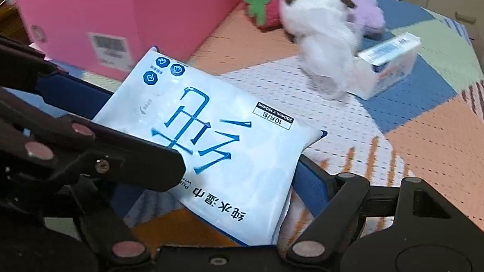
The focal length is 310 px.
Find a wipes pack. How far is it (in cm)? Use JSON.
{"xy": [239, 147], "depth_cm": 14.1}
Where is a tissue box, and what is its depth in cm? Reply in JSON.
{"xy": [383, 64], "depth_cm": 22.8}
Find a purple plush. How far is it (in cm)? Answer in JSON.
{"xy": [367, 16], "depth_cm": 30.9}
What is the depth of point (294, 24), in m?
0.307
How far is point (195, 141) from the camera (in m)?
0.143
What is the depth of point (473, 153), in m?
0.193
